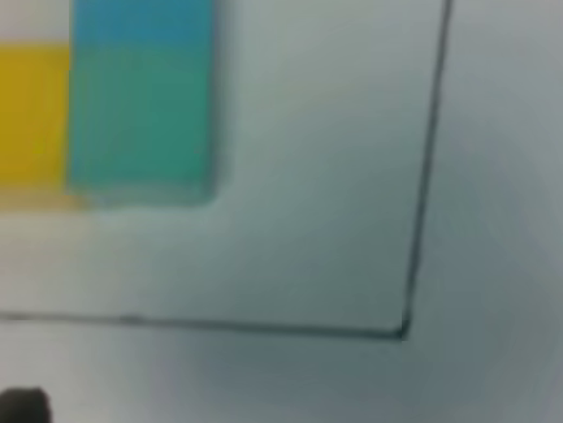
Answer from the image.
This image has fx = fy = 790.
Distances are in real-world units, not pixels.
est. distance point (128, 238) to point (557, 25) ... 168 millimetres.
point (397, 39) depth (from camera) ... 278 millimetres.
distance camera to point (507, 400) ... 267 millimetres.
